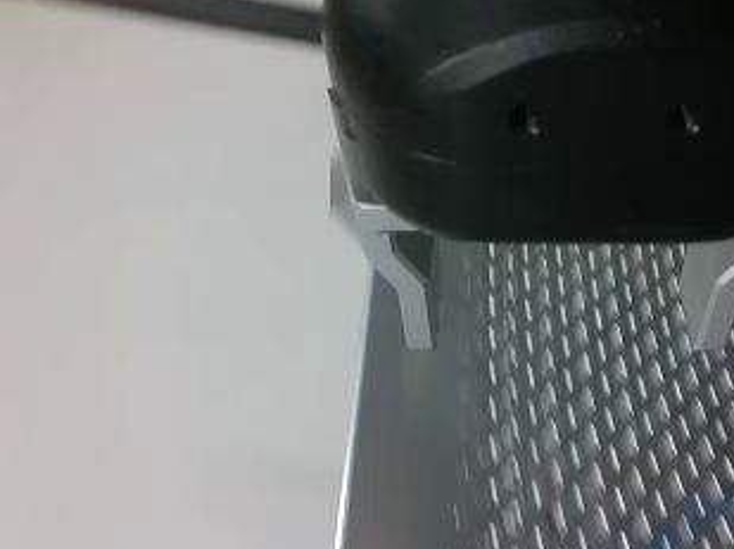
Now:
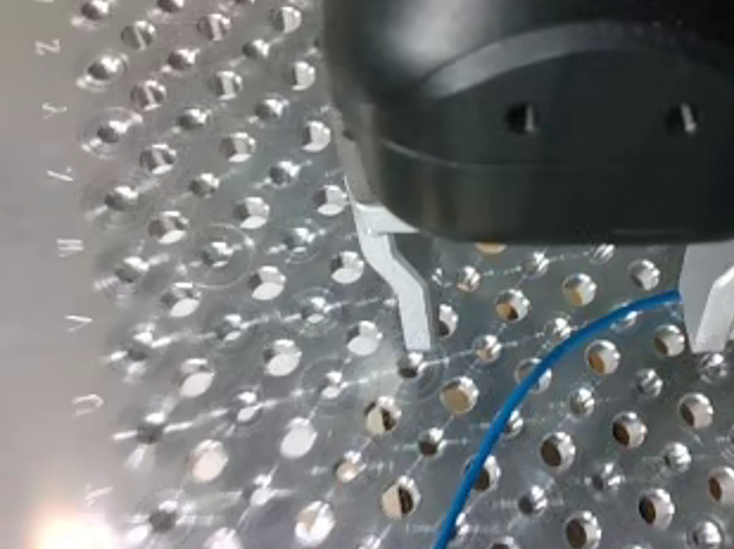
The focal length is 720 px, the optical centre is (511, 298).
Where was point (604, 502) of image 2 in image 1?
out of view
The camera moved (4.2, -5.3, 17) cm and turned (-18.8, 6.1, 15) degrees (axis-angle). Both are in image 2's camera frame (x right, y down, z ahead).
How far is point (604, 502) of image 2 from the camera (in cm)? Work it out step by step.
Same point in image 1: out of view, so can't triangulate
Depth by eye ≈ 18.0 cm
